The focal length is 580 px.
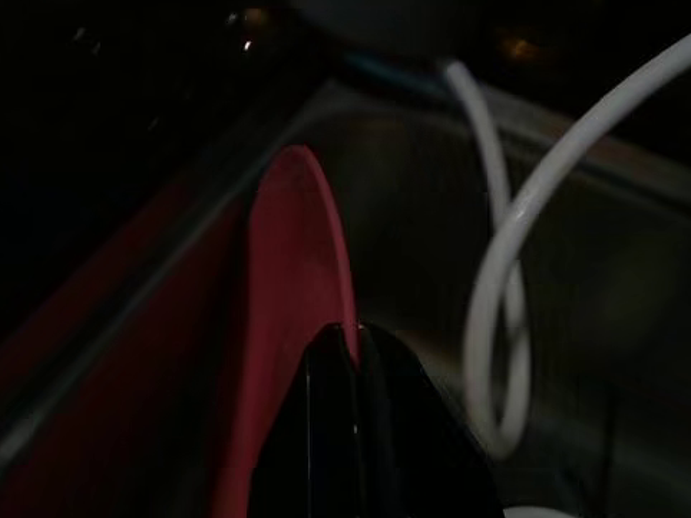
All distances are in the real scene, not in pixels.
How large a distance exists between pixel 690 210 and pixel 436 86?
147mm

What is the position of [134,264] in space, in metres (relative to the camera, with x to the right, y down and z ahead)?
(-0.076, 0.002, 0.202)

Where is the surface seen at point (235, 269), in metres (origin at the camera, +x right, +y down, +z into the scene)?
(-0.051, 0.005, 0.265)

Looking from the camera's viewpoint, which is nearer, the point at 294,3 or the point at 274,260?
the point at 274,260

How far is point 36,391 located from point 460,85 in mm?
258

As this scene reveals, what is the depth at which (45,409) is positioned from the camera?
161 millimetres

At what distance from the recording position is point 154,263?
21.2 centimetres

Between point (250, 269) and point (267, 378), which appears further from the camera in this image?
point (250, 269)

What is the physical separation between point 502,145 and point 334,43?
10.8 cm

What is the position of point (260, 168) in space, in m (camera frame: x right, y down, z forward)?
(-0.041, -0.043, 0.276)

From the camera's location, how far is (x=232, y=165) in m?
0.26

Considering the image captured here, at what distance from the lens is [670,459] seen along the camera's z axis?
40.4 centimetres

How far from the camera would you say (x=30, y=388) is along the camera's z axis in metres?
0.16

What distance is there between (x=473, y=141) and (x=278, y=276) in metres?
0.17

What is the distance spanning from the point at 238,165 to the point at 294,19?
114mm

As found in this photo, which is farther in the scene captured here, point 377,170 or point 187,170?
point 377,170

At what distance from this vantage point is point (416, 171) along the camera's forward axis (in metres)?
0.34

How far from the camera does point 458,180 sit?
339mm

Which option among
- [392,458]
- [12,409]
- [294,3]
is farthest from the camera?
[294,3]

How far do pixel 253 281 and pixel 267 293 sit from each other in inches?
1.49

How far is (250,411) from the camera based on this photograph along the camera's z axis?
0.714 feet

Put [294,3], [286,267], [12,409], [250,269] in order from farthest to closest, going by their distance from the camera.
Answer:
[294,3], [250,269], [286,267], [12,409]

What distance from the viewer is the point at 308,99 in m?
0.31
